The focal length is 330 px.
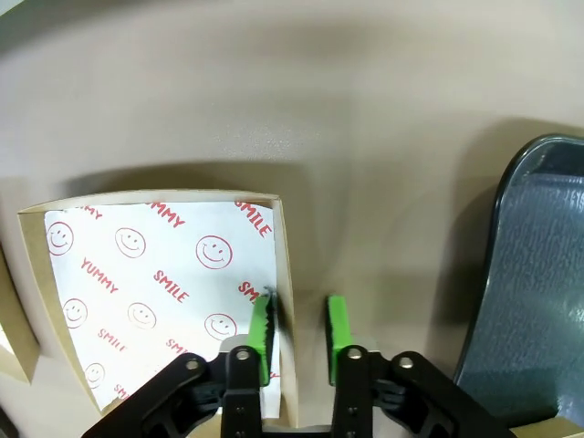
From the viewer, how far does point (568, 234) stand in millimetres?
130

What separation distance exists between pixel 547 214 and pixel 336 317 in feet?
0.37

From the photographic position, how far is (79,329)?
6.13 inches

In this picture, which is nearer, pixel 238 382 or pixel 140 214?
pixel 238 382

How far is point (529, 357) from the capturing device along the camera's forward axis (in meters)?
0.16

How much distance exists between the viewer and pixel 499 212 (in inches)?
4.18

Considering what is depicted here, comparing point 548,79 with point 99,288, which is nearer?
point 548,79

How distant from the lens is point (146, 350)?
17.1cm

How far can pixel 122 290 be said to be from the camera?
158 mm

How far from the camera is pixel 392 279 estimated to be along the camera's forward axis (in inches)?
5.86

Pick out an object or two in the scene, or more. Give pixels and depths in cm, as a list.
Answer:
- empty box [154,274]: 15.3 cm

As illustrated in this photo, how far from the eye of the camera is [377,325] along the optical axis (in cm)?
15.8

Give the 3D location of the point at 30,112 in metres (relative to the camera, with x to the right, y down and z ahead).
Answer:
(-0.142, -0.061, 0.129)

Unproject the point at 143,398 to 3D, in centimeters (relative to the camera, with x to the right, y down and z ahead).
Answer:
(-4.1, 4.6, 7.5)

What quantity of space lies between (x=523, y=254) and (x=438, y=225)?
1.96 inches

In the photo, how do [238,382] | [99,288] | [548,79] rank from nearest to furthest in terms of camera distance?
[238,382]
[548,79]
[99,288]

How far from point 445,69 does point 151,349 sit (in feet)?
0.68

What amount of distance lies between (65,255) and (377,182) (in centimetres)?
16.1
